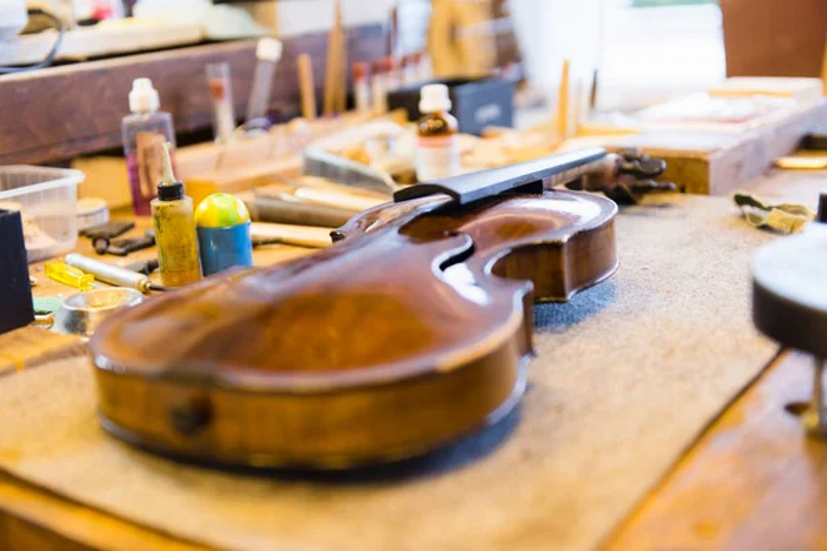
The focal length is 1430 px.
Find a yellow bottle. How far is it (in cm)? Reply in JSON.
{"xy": [175, 230], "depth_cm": 117.1}
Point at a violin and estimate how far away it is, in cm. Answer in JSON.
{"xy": [367, 327], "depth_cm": 88.6}
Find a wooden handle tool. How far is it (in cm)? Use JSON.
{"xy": [291, 234], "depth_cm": 132.2}
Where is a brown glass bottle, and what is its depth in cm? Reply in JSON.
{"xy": [436, 135], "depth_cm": 142.1}
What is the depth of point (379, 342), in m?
0.874
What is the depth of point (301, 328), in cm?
88.9
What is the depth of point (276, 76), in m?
1.852
